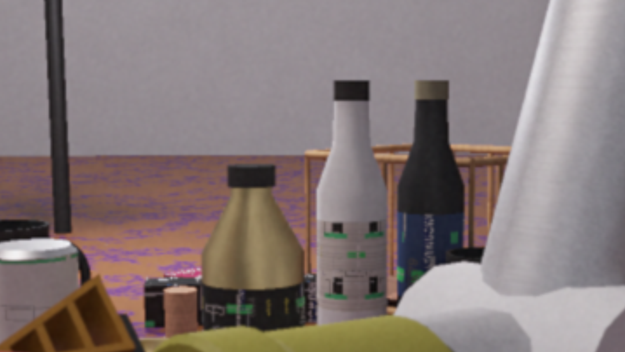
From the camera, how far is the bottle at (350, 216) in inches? 34.2 inches
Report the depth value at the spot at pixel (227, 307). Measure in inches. 24.9 inches
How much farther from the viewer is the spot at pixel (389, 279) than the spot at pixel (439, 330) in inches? 32.5 inches
